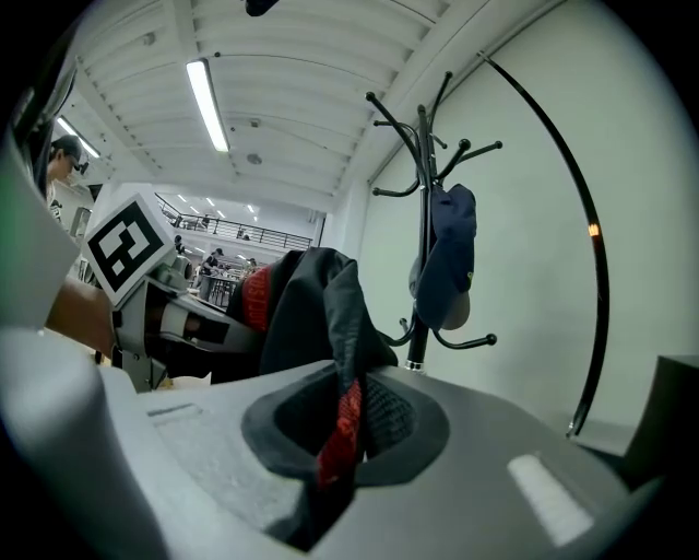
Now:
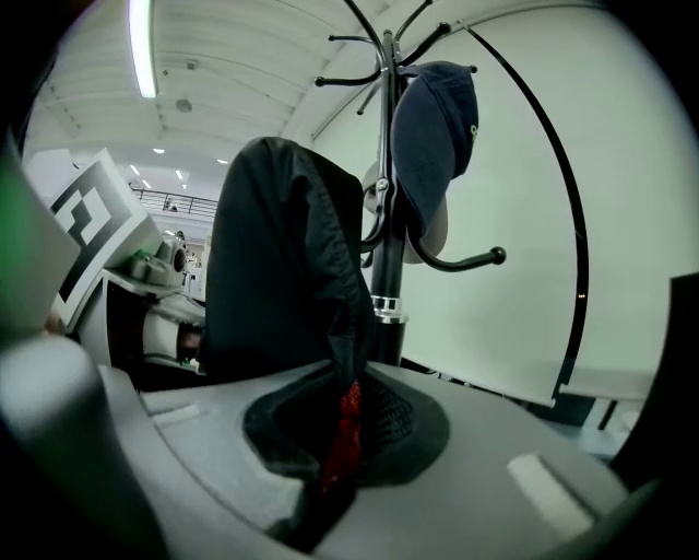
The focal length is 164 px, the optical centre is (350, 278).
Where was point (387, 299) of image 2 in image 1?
[415, 363]
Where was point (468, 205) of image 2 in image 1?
[503, 266]
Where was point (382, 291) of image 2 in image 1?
[413, 358]
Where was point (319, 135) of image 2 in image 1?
[375, 179]
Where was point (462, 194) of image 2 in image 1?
[499, 256]
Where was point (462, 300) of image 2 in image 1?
[494, 352]
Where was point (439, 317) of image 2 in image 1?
[474, 365]
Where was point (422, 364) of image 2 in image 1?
hidden
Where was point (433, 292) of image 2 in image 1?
hidden
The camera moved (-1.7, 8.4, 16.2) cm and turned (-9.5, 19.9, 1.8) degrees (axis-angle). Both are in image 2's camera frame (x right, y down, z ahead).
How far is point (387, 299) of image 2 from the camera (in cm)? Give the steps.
Match in image 1: (415, 363)
Lens distortion: too large to triangulate
Depth ≈ 15.6 cm
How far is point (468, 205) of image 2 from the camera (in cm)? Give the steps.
Match in image 1: (503, 266)
Lens distortion: too large to triangulate
Depth ≈ 40.9 cm
